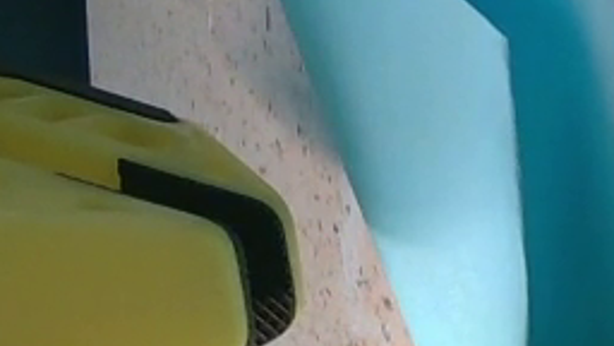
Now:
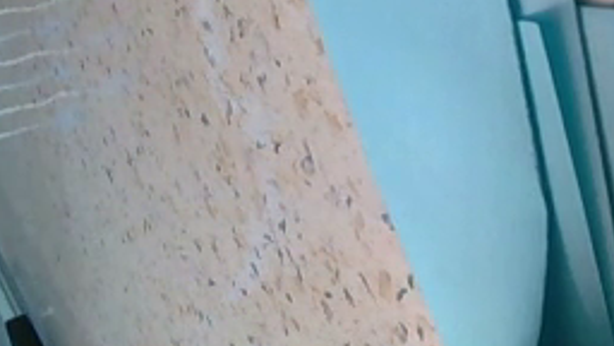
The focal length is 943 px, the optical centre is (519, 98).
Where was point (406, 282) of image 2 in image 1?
out of view
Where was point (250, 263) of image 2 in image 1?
out of view
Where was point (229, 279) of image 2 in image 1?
out of view
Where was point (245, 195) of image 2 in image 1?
out of view
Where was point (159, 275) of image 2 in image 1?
out of view
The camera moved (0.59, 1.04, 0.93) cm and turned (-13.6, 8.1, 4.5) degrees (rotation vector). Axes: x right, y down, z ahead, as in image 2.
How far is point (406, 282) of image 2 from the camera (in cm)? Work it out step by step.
In image 1: out of view, so can't triangulate
Depth: about 11.4 cm
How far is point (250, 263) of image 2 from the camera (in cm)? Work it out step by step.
In image 1: out of view, so can't triangulate
Depth: about 16.2 cm
